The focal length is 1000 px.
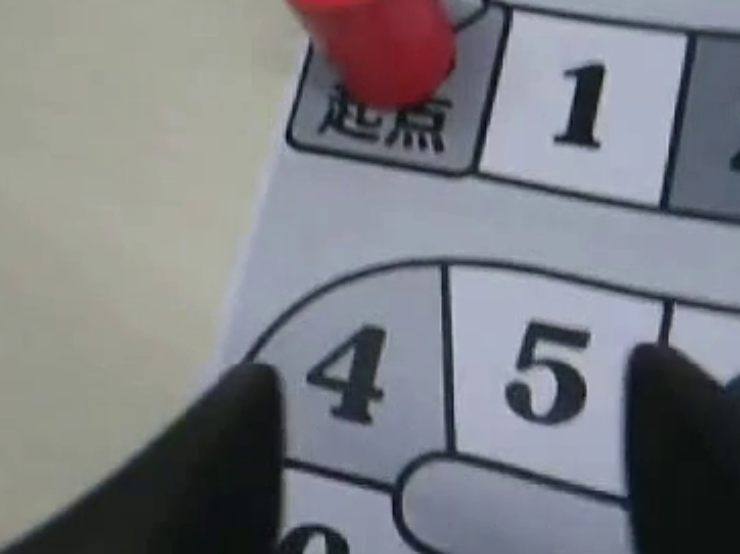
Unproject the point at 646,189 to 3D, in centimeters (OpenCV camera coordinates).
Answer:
(6.8, -2.1, 24.3)

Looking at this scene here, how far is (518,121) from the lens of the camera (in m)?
0.25

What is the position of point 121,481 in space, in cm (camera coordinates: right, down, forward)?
(-2.2, 1.8, 9.1)

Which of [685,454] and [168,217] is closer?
[685,454]

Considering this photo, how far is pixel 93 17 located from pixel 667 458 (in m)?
0.23

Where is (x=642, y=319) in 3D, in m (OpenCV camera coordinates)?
(0.064, 0.010, 0.236)

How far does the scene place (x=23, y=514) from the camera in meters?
0.26

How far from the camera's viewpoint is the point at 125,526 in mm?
82

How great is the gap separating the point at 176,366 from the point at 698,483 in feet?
0.60

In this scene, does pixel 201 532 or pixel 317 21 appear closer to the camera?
pixel 201 532

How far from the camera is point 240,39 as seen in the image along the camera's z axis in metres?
0.28

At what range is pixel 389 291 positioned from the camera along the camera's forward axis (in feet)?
0.83

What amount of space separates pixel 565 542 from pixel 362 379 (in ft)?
0.20

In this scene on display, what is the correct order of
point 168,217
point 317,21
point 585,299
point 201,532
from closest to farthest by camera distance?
point 201,532 < point 317,21 < point 585,299 < point 168,217

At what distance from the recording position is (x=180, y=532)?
0.08 m

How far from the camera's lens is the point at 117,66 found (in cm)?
28.4

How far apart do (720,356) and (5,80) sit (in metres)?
0.21

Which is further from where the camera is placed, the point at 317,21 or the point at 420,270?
the point at 420,270

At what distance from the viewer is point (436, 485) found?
0.783ft

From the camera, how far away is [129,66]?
0.28 meters

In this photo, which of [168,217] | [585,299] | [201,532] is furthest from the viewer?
[168,217]

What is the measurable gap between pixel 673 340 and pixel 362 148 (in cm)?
9.2

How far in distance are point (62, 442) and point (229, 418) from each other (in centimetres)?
17.5
